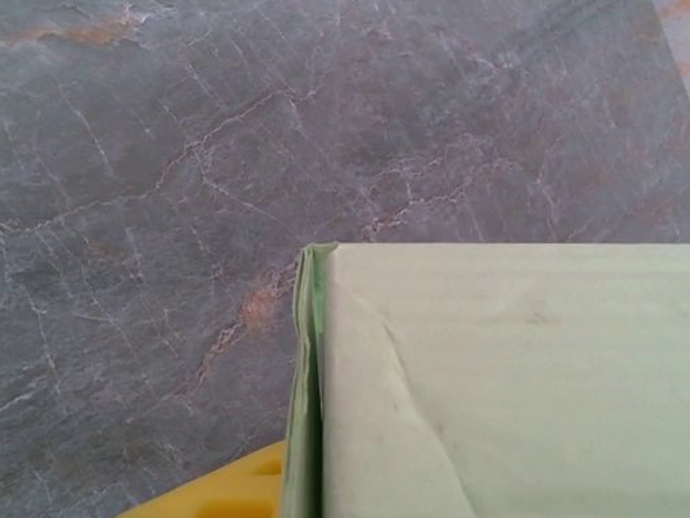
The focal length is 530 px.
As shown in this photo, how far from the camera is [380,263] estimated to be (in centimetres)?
6.5

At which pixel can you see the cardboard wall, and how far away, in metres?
(531, 407), 0.057 metres

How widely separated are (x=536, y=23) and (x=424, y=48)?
146mm

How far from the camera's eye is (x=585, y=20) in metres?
0.440

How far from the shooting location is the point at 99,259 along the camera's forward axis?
144 millimetres

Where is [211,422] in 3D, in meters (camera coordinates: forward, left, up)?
(0.151, 0.038, -0.047)

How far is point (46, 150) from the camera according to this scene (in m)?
0.144

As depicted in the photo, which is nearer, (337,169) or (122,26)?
(122,26)

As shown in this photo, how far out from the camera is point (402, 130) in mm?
247

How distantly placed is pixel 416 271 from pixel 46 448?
0.109m

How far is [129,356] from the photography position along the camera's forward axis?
0.465 feet

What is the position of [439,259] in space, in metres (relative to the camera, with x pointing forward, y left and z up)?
(0.065, -0.011, 0.000)

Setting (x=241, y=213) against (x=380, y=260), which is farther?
(x=241, y=213)

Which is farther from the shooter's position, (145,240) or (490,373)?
(145,240)

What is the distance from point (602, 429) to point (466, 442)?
0.015m

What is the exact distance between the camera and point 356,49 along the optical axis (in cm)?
24.3

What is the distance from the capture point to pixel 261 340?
0.555 feet

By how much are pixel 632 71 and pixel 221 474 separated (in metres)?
0.522
